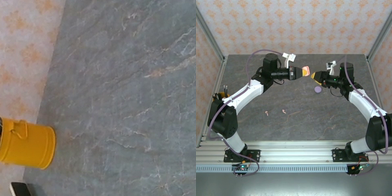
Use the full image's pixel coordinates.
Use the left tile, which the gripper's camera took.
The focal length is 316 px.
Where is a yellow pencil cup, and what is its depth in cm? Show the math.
Pixel: (24, 142)
Edges: (22, 165), (30, 124)
Apparent size = sqrt((30 - 22)^2 + (165 - 124)^2) = 42 px
Real size: about 8.4 cm
Depth = focal length * real size / apparent size = 316 * 8.4 / 42 = 63.2 cm
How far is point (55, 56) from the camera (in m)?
0.752
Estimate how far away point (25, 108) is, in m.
0.832
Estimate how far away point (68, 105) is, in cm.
63.1
